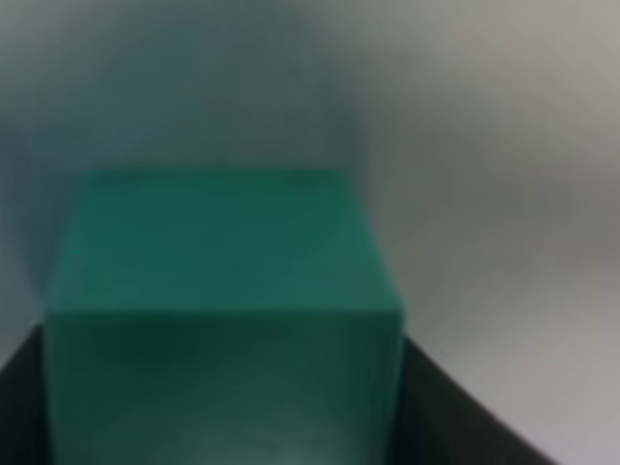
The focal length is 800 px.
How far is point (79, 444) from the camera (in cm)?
9.4
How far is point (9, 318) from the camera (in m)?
0.137
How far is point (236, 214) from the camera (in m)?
0.112
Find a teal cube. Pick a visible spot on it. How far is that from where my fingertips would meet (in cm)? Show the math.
Where the fingertips would meet: pixel (227, 348), depth ≈ 12.4 cm
Teal cube: pixel (220, 295), depth ≈ 9.2 cm
Forward = object depth - fingertip depth = 9.2 - 12.4 = -3.2 cm
Right of the fingertips ≈ -0.2 cm
Down from the fingertips ≈ -1.4 cm
Straight-line distance = sqrt(forward^2 + right^2 + down^2) = sqrt((-3.2)^2 + (-0.2)^2 + (-1.4)^2) = 3.5 cm
